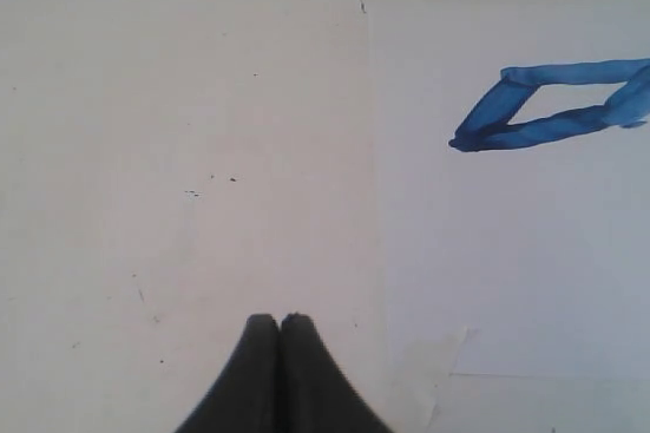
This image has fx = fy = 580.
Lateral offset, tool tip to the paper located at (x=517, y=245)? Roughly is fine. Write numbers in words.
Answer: right by twelve centimetres
